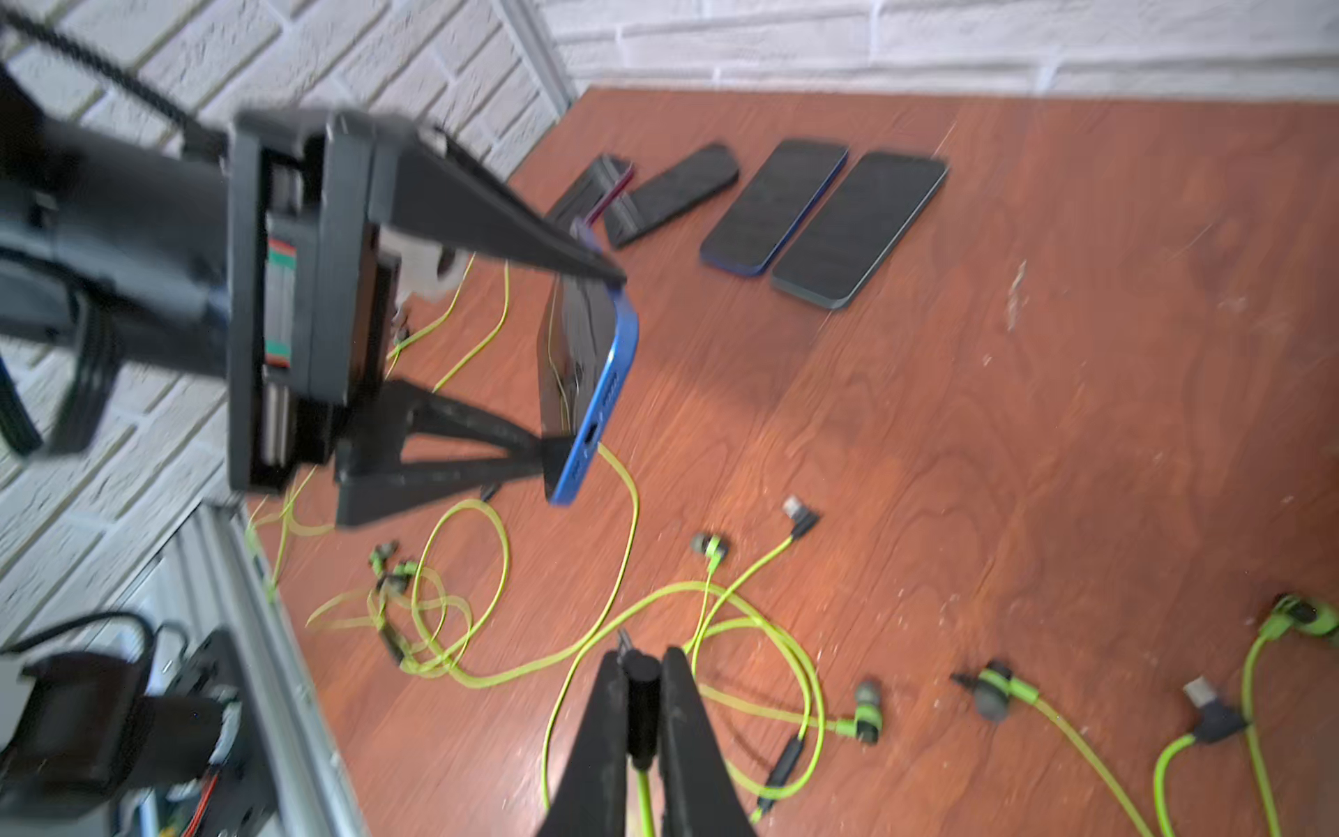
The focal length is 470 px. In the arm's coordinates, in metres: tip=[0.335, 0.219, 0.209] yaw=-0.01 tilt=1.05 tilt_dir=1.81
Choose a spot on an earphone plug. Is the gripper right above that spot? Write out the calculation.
Earphone plug: pixel (642, 689)
Where the gripper would land: (649, 679)
Gap right in the picture: about 0.006 m
Gap up in the picture: about -0.002 m
Picture right, in the arm's axes = (cos(yaw), sin(yaw)) = (cos(-0.01), sin(-0.01)) = (1.000, -0.010)
Picture up, in the arm's axes = (-sin(yaw), cos(yaw)) = (0.010, 1.000)
Move = gap right * picture right + gap up * picture up = 0.006 * (1.000, -0.010) + (-0.002) * (0.010, 1.000) = (0.006, -0.002) m
New position = tip + move = (0.335, 0.219) + (0.006, -0.002) = (0.341, 0.217) m
Length of the move = sqrt(0.006^2 + (-0.002)^2) = 0.006 m
Lined up (within 0.02 m)? 0.006 < 0.02, so yes
